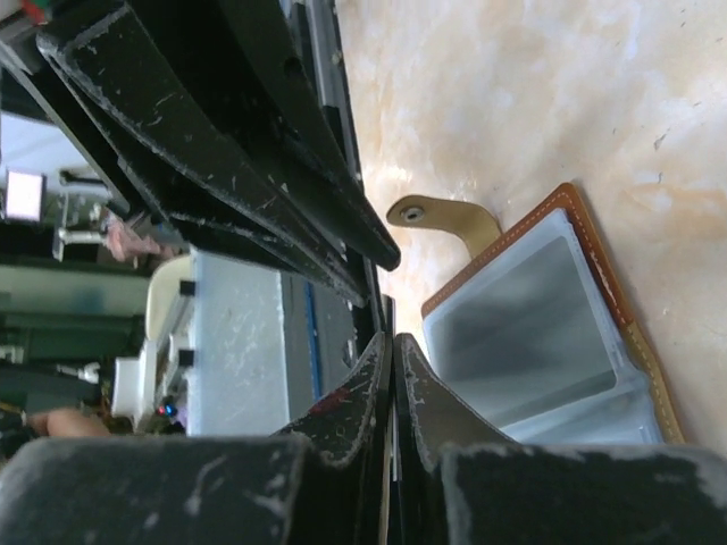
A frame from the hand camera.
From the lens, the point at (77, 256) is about 179.0 inches away.
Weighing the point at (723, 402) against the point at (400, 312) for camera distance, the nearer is the point at (723, 402).
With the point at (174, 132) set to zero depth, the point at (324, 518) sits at -3.9 inches.
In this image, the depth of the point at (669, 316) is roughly 5.4 inches.
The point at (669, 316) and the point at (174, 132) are 6.1 inches apart.
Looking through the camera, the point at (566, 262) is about 6.4 inches away.
